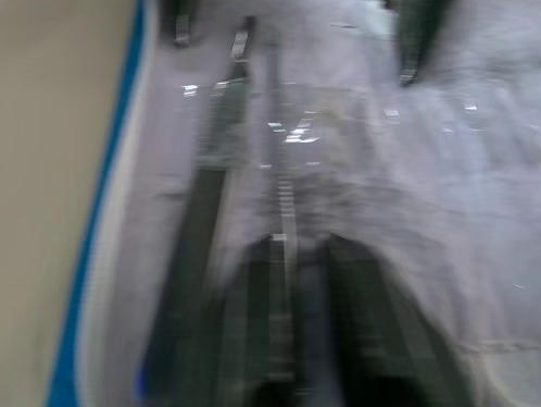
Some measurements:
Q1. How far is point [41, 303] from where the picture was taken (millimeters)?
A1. 101 millimeters

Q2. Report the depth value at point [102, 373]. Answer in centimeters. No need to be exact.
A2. 8 centimeters

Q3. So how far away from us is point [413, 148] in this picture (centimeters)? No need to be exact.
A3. 13 centimeters

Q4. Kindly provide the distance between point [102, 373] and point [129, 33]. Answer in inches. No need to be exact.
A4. 5 inches

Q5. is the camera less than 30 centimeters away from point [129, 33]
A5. yes

